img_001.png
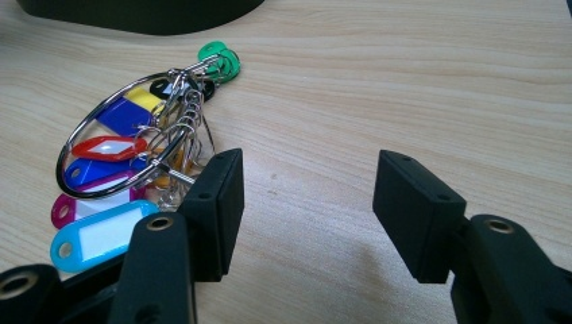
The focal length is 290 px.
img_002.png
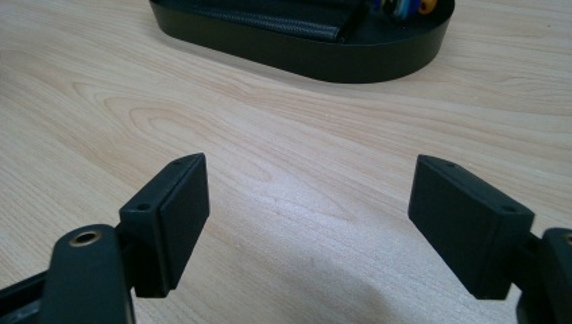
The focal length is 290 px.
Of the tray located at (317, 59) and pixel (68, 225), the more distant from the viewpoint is the tray located at (317, 59).
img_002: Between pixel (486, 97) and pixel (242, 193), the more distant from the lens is pixel (486, 97).
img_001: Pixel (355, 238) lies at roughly 122mm from the camera.
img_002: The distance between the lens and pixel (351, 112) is 195mm.
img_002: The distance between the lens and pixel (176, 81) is 234mm.
